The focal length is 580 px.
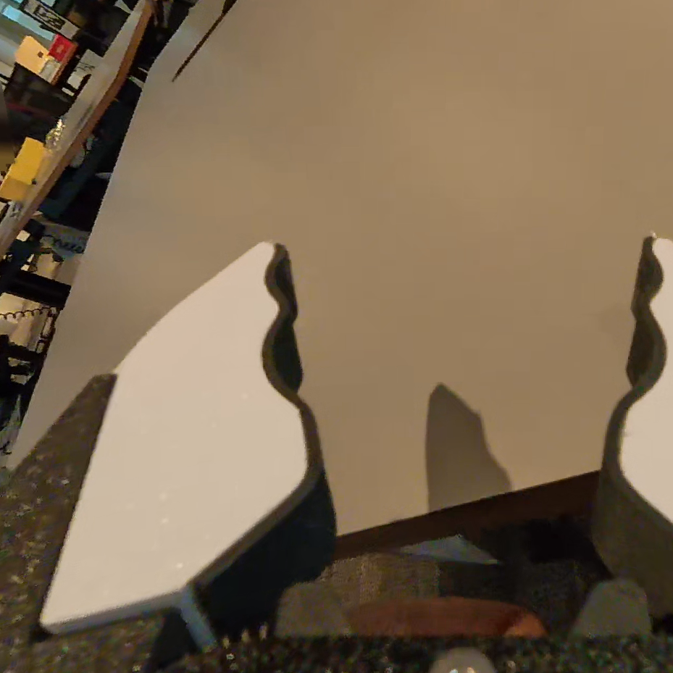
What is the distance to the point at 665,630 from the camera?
70 millimetres

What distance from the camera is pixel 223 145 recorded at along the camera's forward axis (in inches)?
19.16

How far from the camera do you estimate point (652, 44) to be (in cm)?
15.5

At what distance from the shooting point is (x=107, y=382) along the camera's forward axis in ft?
0.318

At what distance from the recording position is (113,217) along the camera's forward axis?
73.9 cm

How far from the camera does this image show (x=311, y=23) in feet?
1.388

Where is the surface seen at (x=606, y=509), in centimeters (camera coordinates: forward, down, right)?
(7.3, 2.3, 3.6)

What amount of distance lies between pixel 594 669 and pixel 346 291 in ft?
0.699

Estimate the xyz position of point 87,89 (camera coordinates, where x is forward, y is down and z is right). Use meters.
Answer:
(3.025, -1.193, -1.127)

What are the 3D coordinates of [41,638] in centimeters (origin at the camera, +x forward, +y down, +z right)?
(6.7, 2.9, -2.7)

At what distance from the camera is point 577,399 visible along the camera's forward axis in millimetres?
142

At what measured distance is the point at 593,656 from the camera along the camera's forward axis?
0.166 feet

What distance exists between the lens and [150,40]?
2713 millimetres
